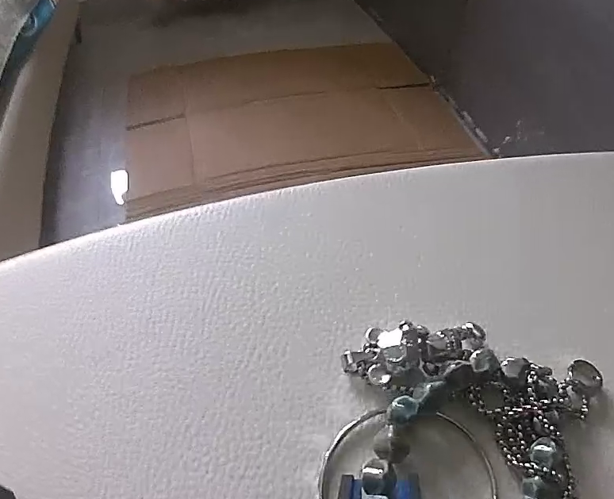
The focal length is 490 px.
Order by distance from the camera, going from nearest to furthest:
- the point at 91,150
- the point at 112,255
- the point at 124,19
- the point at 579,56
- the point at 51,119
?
1. the point at 112,255
2. the point at 579,56
3. the point at 51,119
4. the point at 91,150
5. the point at 124,19

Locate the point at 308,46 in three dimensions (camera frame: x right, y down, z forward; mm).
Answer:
(-11, -539, 1209)

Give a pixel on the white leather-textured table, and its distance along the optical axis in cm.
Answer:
(142, 328), 14.9 cm

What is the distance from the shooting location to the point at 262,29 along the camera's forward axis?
4.185ft

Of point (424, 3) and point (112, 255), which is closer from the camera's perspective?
point (112, 255)

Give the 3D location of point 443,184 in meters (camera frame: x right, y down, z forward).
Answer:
(0.055, -0.028, 0.196)

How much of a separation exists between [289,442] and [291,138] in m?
0.860

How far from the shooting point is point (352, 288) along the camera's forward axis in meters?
0.160

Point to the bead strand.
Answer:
(384, 455)

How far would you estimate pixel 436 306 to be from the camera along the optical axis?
156mm

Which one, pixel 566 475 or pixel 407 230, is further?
pixel 407 230

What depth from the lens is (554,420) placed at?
125 mm

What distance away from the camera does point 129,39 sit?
1265 millimetres

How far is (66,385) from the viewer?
5.31 inches

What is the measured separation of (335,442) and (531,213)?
12.6 cm

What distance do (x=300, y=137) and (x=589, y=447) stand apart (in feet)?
2.860

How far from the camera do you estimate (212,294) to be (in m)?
0.157

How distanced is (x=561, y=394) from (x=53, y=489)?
0.156 metres

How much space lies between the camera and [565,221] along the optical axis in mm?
186
